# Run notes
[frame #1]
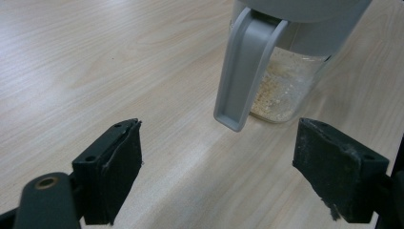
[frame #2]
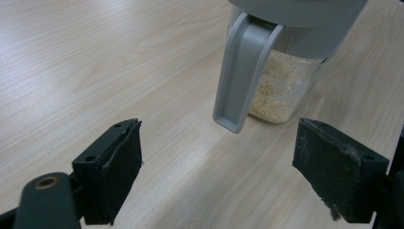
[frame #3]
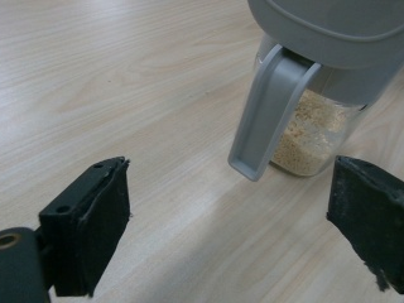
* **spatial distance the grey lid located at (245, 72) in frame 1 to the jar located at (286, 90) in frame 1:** 0.048 m
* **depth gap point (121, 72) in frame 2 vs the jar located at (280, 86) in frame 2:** 0.065 m
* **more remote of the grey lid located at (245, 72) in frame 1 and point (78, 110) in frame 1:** Point (78, 110) in frame 1
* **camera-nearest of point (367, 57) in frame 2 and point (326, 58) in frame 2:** Point (326, 58) in frame 2
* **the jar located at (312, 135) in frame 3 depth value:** 0.163 m
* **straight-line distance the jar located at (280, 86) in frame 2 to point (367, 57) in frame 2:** 0.181 m
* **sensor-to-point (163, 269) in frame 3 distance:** 0.142 m
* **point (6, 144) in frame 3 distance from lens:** 0.183 m
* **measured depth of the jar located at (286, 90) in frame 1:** 0.146 m
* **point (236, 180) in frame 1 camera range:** 0.141 m
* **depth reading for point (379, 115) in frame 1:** 0.185 m
